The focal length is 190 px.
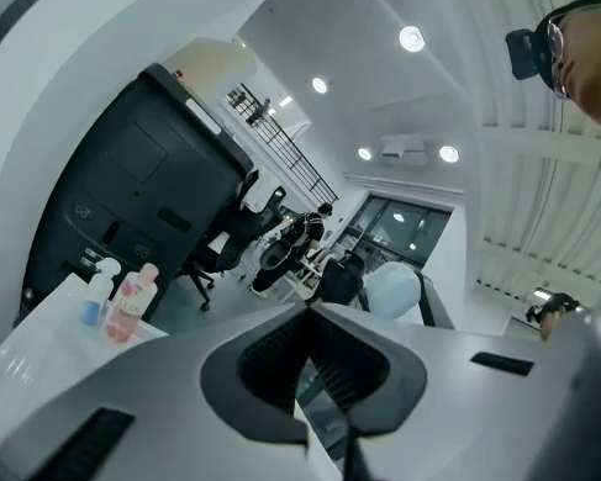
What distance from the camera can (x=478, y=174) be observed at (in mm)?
1166

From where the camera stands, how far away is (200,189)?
55.1 cm

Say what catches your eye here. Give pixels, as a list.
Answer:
- soap [128,308]

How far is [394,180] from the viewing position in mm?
5457

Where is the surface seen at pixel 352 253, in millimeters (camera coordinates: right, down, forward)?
(458, 122, 1624)

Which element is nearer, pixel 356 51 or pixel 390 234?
pixel 356 51

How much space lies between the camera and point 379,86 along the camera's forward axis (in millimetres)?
3236

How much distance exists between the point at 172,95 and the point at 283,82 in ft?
20.649

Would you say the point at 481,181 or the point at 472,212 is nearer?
the point at 481,181

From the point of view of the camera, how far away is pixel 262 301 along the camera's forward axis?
2.412m

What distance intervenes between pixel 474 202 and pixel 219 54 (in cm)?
278.5

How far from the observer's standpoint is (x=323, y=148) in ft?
20.225

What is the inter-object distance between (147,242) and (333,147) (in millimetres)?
6935

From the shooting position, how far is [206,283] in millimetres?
1733

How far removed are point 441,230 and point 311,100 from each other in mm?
5539

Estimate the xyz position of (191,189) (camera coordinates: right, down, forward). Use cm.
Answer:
(-34.8, -15.4, 53.3)

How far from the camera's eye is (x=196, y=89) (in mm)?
1005

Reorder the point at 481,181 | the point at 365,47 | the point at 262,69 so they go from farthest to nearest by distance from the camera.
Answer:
the point at 262,69 → the point at 365,47 → the point at 481,181
